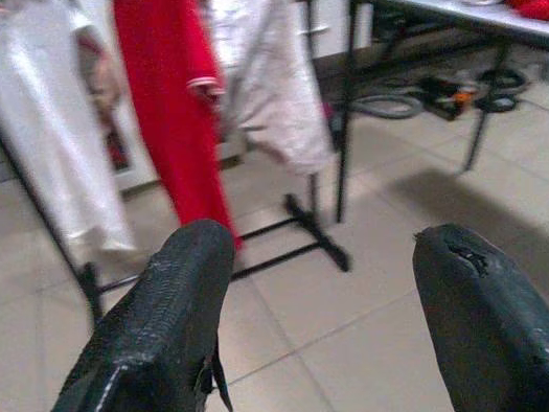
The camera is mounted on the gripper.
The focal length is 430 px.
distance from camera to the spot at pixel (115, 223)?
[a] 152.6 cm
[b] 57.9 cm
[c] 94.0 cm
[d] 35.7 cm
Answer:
c
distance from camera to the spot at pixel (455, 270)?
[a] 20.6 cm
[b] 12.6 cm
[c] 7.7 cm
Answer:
c
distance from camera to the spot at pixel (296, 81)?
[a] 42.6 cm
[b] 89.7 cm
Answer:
b
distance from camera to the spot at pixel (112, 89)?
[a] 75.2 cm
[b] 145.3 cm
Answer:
a
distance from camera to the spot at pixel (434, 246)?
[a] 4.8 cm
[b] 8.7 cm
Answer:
b
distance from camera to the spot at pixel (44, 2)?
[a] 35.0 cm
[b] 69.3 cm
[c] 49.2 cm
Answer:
b
